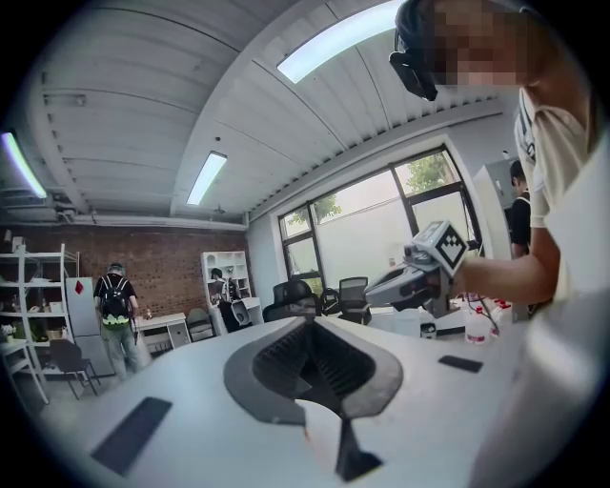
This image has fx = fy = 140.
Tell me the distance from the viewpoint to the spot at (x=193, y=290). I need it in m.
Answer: About 2.542 meters
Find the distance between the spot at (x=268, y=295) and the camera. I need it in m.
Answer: About 3.311 meters
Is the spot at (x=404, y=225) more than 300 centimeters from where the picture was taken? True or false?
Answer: False
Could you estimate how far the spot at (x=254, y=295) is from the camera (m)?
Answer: About 3.580 meters
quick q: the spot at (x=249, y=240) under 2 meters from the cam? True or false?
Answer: False
